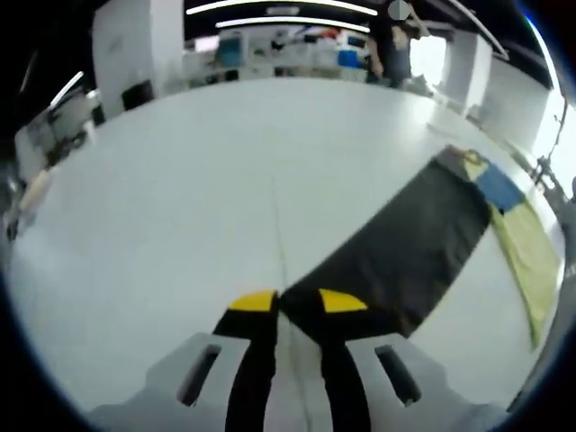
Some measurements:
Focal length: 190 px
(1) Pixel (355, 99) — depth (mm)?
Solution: roughly 478 mm
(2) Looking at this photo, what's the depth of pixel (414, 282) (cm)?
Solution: roughly 12.2 cm
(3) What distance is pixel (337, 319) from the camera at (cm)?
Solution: roughly 7.6 cm
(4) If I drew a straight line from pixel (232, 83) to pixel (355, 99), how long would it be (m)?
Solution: roughly 0.528 m
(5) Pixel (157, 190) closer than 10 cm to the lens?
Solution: no
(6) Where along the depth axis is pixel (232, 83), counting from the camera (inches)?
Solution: roughly 25.8 in
